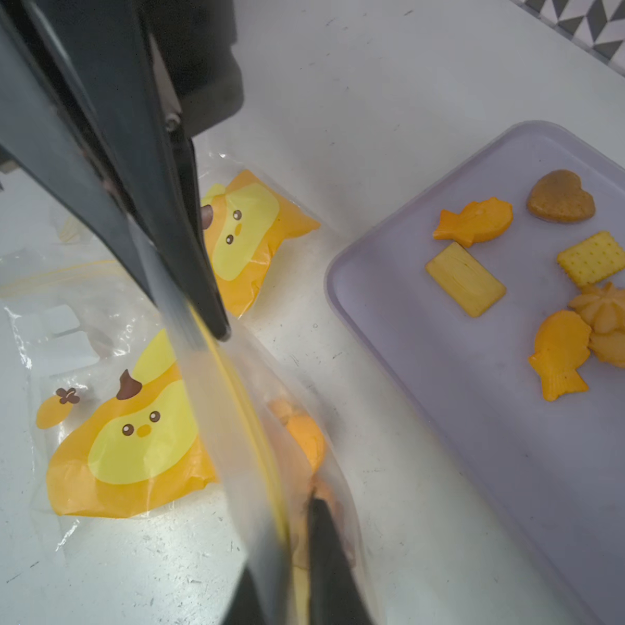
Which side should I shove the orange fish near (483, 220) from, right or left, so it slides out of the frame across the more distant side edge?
right
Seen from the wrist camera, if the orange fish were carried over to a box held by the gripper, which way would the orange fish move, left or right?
left
